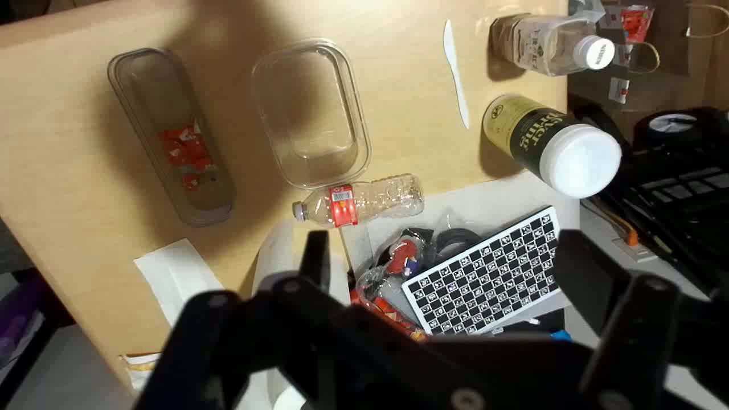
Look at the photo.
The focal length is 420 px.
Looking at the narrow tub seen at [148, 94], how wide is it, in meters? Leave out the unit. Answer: 0.106
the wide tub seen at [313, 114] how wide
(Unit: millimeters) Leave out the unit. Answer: 146
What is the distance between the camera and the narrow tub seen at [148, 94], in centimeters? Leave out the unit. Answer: 58.1
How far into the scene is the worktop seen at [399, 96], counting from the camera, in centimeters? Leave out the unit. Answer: 62.8
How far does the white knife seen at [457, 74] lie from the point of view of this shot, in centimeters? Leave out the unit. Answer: 62.5
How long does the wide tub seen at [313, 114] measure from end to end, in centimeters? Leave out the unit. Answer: 21.4
